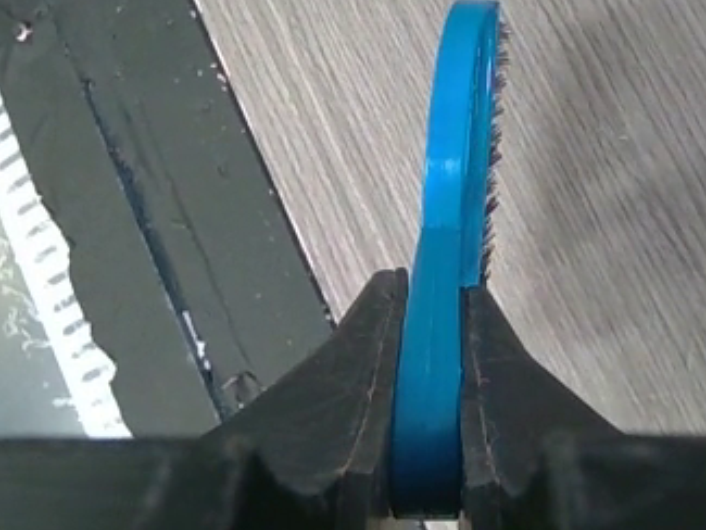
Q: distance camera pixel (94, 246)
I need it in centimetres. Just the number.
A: 36.3
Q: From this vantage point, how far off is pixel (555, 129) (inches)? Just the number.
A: 10.9
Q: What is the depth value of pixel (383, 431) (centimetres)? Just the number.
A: 8.8
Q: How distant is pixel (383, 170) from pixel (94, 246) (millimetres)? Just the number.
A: 133
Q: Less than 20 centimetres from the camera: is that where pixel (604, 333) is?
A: no
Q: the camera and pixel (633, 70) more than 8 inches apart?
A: yes
